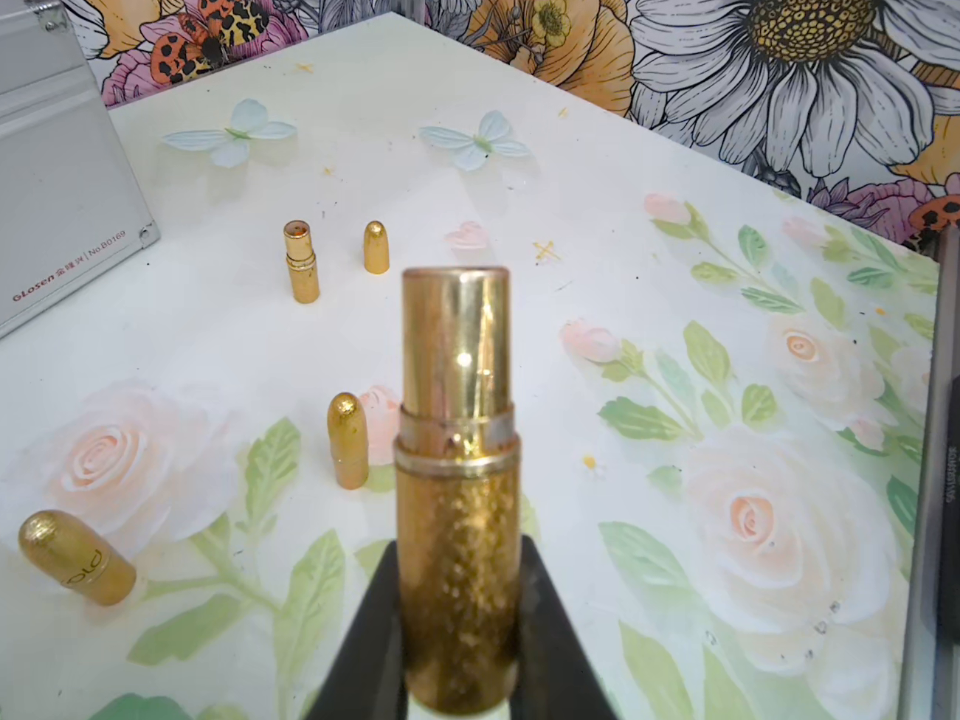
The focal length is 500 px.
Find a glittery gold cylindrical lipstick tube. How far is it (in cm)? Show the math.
Pixel: (457, 444)
Edges: (396, 491), (520, 490)
Size in the image = √((520 − 396)² + (491 − 490)²) = 124 px
Physical size ≈ 1.7 cm
Distance = focal length × physical size ÷ size in the image = 500 × 1.7 ÷ 124 = 6.9 cm
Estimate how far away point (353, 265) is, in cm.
39.4
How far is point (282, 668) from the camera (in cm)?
22.5
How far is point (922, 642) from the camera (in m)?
0.260
